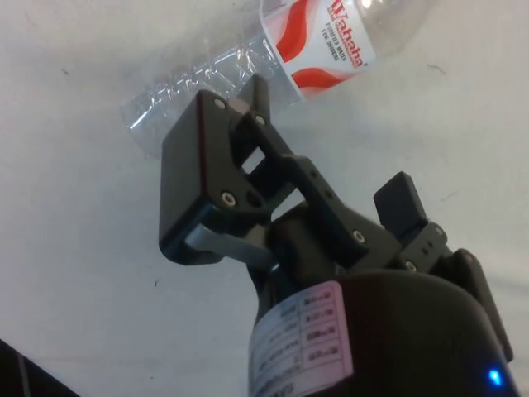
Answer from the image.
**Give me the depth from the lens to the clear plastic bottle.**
roughly 28.0 cm

